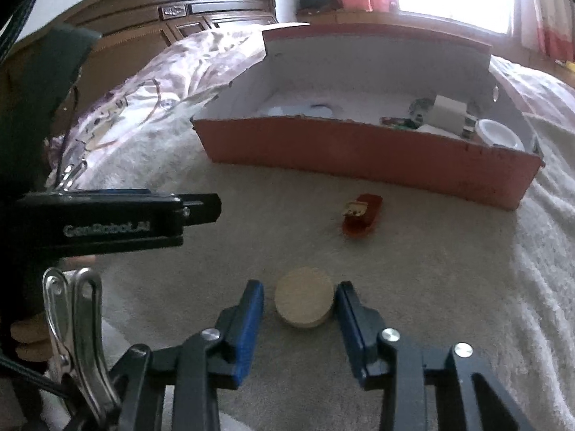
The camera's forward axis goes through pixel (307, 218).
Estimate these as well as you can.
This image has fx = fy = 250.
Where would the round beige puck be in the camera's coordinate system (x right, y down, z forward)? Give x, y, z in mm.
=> (3, 35, 114)
